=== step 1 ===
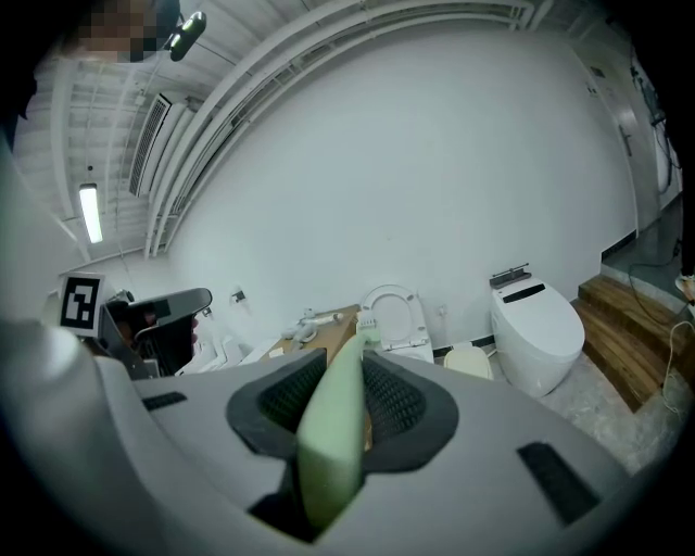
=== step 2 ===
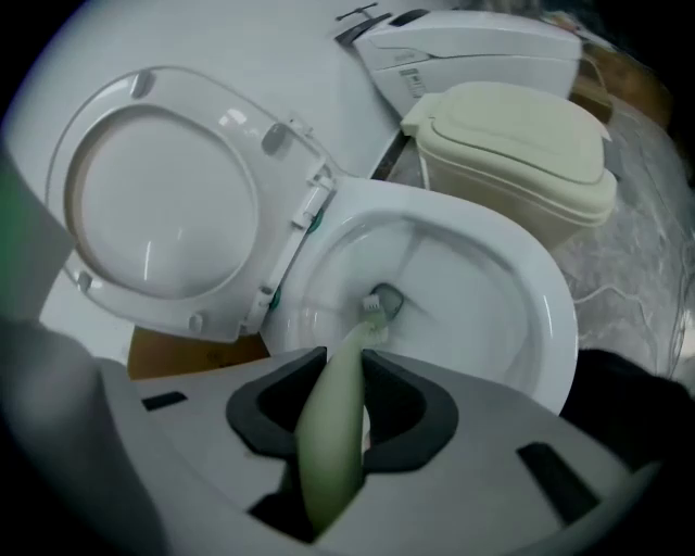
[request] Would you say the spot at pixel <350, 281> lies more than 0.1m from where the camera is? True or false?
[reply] True.
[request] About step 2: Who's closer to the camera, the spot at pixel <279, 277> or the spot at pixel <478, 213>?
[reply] The spot at pixel <478, 213>.
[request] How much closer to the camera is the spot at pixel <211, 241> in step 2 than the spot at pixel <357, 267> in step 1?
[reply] 1.00m.
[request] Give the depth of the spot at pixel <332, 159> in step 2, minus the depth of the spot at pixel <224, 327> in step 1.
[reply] -1.61m.
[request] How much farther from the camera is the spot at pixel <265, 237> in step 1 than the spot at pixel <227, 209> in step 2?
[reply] 1.20m.
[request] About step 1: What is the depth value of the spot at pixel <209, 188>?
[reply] Approximately 1.47m.
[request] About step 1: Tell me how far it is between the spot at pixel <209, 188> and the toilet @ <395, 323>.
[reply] Approximately 2.40m.
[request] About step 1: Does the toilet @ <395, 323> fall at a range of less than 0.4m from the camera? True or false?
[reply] False.
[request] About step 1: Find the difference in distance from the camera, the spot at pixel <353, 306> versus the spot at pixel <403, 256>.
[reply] Approximately 0.20m.
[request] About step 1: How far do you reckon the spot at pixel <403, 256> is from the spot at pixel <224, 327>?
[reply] Approximately 2.65m.
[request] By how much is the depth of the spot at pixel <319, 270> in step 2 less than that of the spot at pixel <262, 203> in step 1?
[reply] 1.00m.
